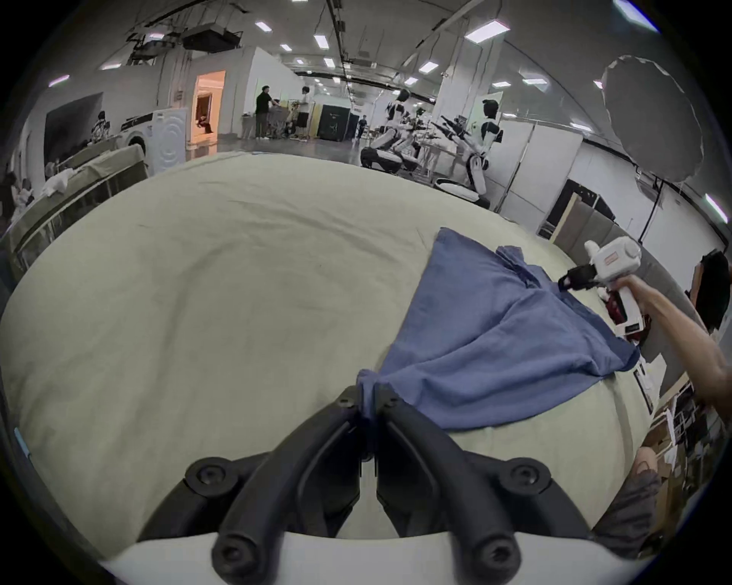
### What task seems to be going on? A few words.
Handling or folding a blue cloth item

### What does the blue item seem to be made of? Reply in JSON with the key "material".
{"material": "fabric"}

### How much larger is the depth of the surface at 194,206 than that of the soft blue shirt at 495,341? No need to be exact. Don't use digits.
four inches

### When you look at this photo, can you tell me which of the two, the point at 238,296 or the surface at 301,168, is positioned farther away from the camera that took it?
the surface at 301,168

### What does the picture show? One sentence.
A fisheye view of black gripper jaws holding a blue cloth item on a pale, cloth-covered surface, with a person's hand holding another gripper device at the right and robots and people in the large room behind.

